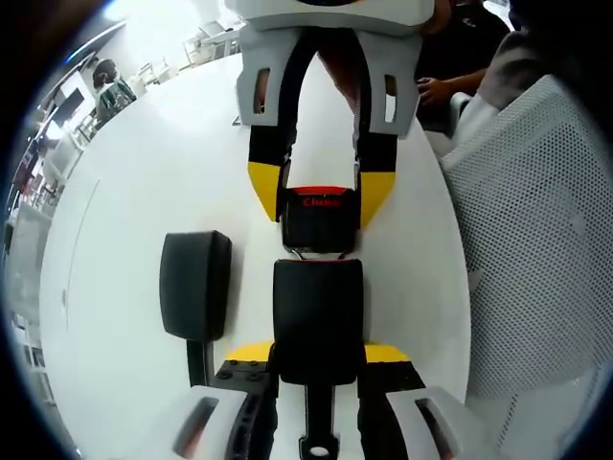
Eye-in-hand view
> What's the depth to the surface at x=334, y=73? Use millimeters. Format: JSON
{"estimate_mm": 98}
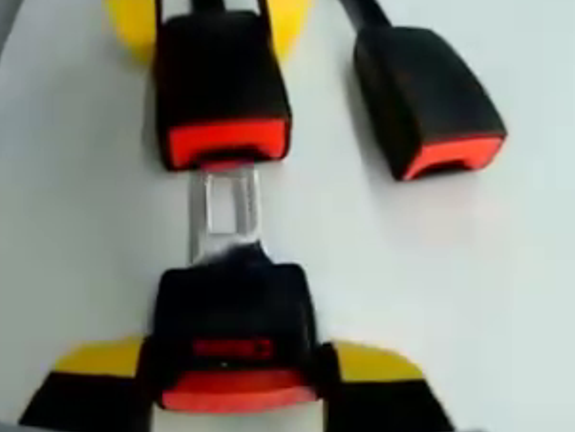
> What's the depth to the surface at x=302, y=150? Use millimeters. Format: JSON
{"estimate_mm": 165}
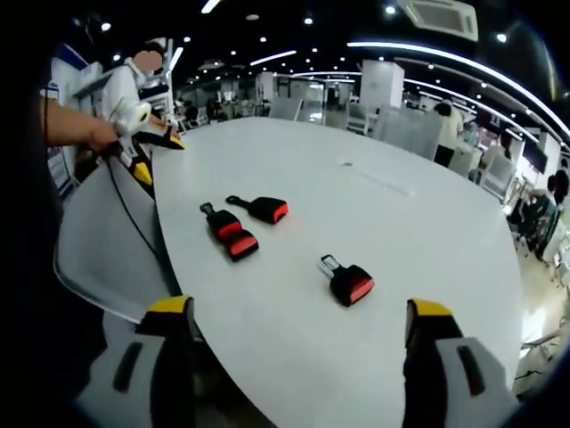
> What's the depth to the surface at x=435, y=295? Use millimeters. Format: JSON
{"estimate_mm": 221}
